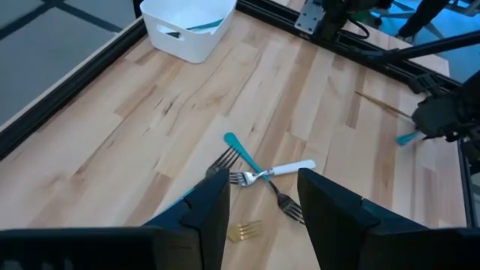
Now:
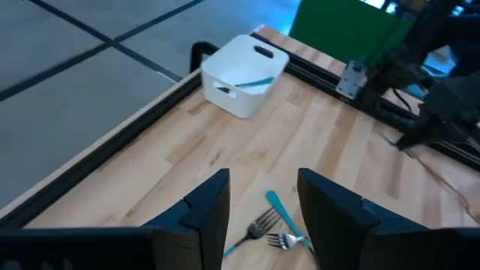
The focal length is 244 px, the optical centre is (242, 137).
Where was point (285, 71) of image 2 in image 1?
[239, 10]
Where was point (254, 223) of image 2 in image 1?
[214, 166]
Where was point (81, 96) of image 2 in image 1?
[30, 67]
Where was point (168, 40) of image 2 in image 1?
out of view
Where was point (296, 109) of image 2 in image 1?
[253, 50]
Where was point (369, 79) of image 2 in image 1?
[327, 12]
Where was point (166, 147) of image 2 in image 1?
[114, 100]
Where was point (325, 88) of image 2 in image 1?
[283, 25]
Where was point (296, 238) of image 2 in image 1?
[257, 175]
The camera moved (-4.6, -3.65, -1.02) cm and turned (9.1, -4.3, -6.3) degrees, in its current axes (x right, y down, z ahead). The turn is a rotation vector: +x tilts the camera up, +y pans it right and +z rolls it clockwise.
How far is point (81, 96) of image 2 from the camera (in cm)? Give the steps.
In image 1: (30, 67)
Lens distortion: small
Without the rotation = (30, 67) rotated by (-9.1, 4.3, 6.3) degrees = (73, 91)
Shift in x = 73 - 81 = -8 px, too small to triangulate
Estimated depth ~ 154.2 cm
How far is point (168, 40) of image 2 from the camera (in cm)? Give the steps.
In image 1: out of view, so can't triangulate
Estimated depth ~ 210.2 cm
